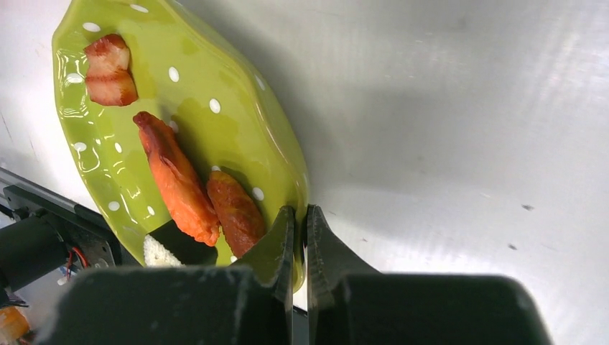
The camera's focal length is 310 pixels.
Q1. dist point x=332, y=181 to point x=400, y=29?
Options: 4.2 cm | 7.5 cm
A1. 7.5 cm

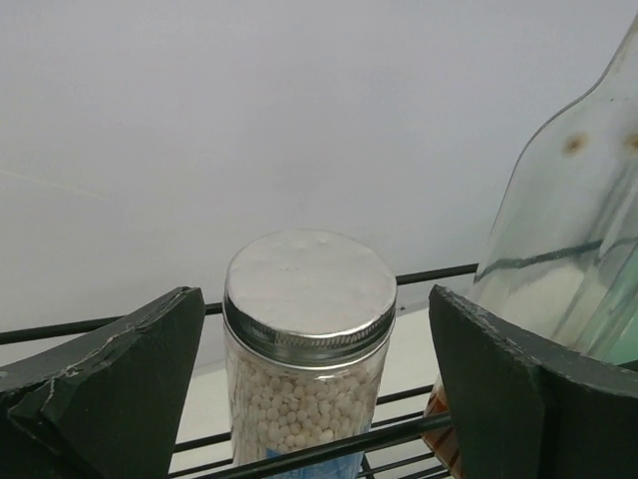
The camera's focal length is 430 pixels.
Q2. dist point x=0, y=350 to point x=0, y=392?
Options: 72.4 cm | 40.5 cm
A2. 40.5 cm

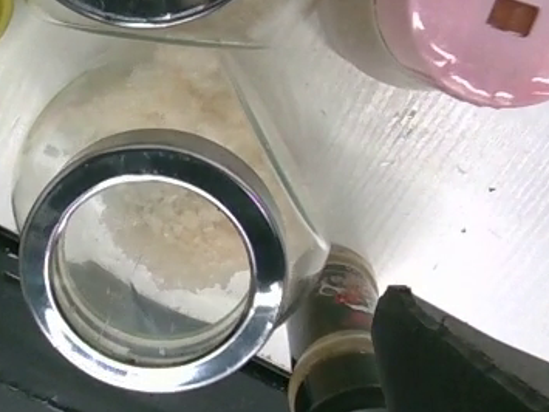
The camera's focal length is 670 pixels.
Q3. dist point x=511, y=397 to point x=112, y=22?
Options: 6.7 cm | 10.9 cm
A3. 10.9 cm

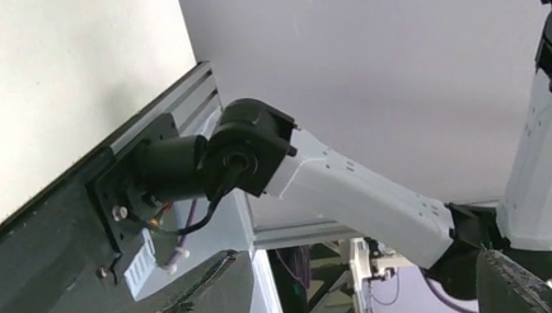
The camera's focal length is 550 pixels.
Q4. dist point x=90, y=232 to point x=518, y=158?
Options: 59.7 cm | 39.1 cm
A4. 39.1 cm

